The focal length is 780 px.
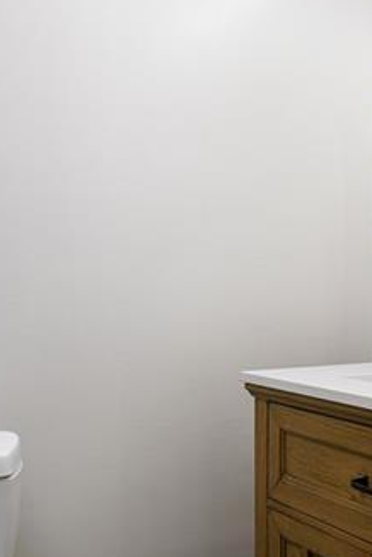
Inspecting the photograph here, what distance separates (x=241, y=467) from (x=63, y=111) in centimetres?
89

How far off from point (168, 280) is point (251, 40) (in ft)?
1.99

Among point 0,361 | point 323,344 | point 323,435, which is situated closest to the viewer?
point 323,435

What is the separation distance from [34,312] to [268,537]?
635 mm

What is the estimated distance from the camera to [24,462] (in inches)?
63.1

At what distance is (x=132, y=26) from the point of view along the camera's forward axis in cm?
171

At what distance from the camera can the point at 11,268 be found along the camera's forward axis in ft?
5.21

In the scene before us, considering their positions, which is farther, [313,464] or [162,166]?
[162,166]

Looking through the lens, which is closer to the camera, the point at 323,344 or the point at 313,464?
the point at 313,464

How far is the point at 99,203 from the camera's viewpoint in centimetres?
167

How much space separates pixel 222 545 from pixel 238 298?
568 mm

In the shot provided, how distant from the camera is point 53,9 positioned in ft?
5.35

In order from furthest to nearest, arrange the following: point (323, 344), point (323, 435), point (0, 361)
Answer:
point (323, 344)
point (0, 361)
point (323, 435)

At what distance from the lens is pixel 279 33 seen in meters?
1.88

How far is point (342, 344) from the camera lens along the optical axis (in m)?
1.96

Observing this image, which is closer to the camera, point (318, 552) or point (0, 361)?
point (318, 552)

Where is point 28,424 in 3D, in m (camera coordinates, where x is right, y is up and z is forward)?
(-0.31, -0.29, 1.61)

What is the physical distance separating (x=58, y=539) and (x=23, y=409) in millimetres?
279

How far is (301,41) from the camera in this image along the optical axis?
6.26 ft

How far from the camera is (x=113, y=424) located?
1.69m

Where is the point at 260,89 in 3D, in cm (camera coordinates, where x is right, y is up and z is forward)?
(18, 45, 185)

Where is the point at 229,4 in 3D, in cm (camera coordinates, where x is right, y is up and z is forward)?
(10, 63, 181)

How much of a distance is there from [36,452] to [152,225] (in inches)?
20.7
